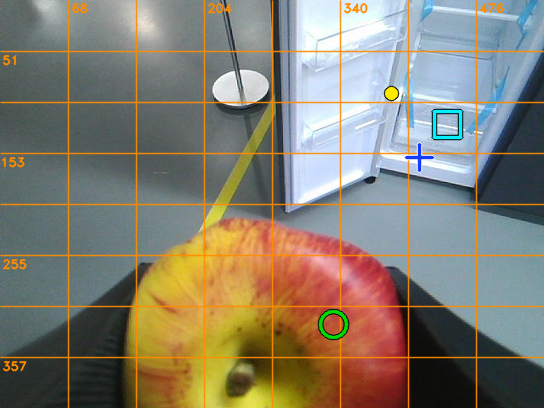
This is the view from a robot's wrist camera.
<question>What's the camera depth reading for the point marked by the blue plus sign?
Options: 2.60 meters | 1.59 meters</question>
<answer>1.59 meters</answer>
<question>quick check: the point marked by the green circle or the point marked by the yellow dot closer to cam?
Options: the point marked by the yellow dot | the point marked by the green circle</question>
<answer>the point marked by the green circle</answer>
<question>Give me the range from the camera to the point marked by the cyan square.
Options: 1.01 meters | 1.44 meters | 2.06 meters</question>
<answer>1.44 meters</answer>
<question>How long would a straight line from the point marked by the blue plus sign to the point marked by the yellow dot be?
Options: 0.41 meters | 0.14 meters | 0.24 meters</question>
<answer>0.41 meters</answer>
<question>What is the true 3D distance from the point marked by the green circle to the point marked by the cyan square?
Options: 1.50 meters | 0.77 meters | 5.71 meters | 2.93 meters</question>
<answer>1.50 meters</answer>
